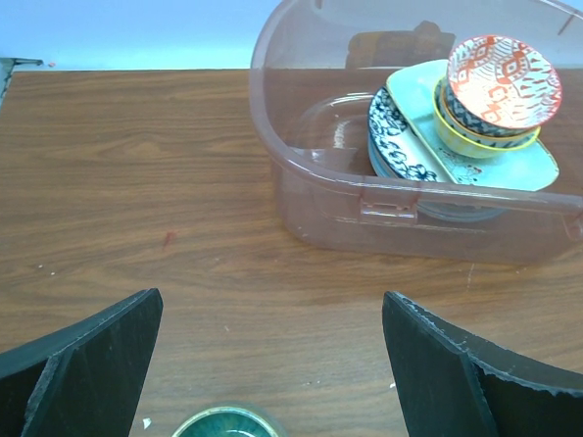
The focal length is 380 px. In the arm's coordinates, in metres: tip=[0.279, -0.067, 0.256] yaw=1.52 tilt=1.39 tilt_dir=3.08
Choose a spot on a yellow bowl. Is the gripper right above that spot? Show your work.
Yellow bowl: pixel (458, 142)
Spot straight below the gripper: (266, 399)
Offset right in the image ≈ 0.200 m
Offset up in the image ≈ 0.245 m
Image right, in the arm's axes = (cos(yaw), sin(yaw)) = (cos(1.52), sin(1.52)) = (0.051, 0.999)
Image up, in the arm's axes = (-sin(yaw), cos(yaw)) = (-0.999, 0.051)
Move = offset right × image right + offset up × image up = 0.200 × (0.051, 0.999) + 0.245 × (-0.999, 0.051) = (-0.235, 0.212) m
Target = tip + move = (0.279, -0.067) + (-0.235, 0.212) = (0.044, 0.145) m
Distance to move = √((-0.235)² + 0.212²) = 0.316 m
Lined up (within 0.02 m)? 0.316 ≥ 0.02, so no
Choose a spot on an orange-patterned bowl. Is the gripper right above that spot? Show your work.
Orange-patterned bowl: pixel (504, 90)
Spot straight below the gripper: (266, 399)
Offset right in the image ≈ 0.257 m
Offset up in the image ≈ 0.305 m
Image right, in the arm's axes = (cos(yaw), sin(yaw)) = (cos(1.52), sin(1.52)) = (0.051, 0.999)
Image up, in the arm's axes = (-sin(yaw), cos(yaw)) = (-0.999, 0.051)
Move = offset right × image right + offset up × image up = 0.257 × (0.051, 0.999) + 0.305 × (-0.999, 0.051) = (-0.292, 0.272) m
Target = tip + move = (0.279, -0.067) + (-0.292, 0.272) = (-0.013, 0.205) m
Distance to move = √((-0.292)² + 0.272²) = 0.399 m
Lined up (within 0.02 m)? 0.399 ≥ 0.02, so no
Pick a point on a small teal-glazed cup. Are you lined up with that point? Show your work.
Small teal-glazed cup: pixel (227, 435)
Spot straight below the gripper: (266, 399)
Offset right in the image ≈ -0.032 m
Offset up in the image ≈ -0.031 m
Image right, in the arm's axes = (cos(yaw), sin(yaw)) = (cos(1.52), sin(1.52)) = (0.051, 0.999)
Image up, in the arm's axes = (-sin(yaw), cos(yaw)) = (-0.999, 0.051)
Move = offset right × image right + offset up × image up = -0.032 × (0.051, 0.999) + (-0.031) × (-0.999, 0.051) = (0.029, -0.034) m
Target = tip + move = (0.279, -0.067) + (0.029, -0.034) = (0.308, -0.101) m
Distance to move = √(0.029² + (-0.034)²) = 0.045 m
Lined up (within 0.02 m)? 0.045 ≥ 0.02, so no
